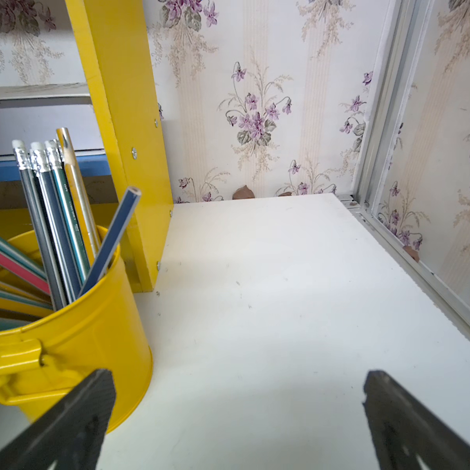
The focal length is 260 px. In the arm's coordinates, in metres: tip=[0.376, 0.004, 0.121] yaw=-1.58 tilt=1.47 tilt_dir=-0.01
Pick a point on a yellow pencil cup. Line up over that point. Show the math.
Yellow pencil cup: pixel (38, 358)
Going straight down, the gripper lands: below the image
Offset right in the image ≈ -0.098 m
Offset up in the image ≈ 0.026 m
Image right, in the arm's axes = (cos(yaw), sin(yaw)) = (cos(-1.58), sin(-1.58)) = (-0.009, -1.000)
Image up, in the arm's axes = (-sin(yaw), cos(yaw)) = (1.000, -0.009)
Move = offset right · image right + offset up · image up = -0.098 · (-0.009, -1.000) + 0.026 · (1.000, -0.009) = (0.027, 0.098) m
New position = tip + move = (0.376, 0.004) + (0.027, 0.098) = (0.403, 0.102) m
Length of the move = √(0.027² + 0.098²) = 0.102 m
Lined up before moving (within 0.02 m)? 0.102 ≥ 0.02, so no
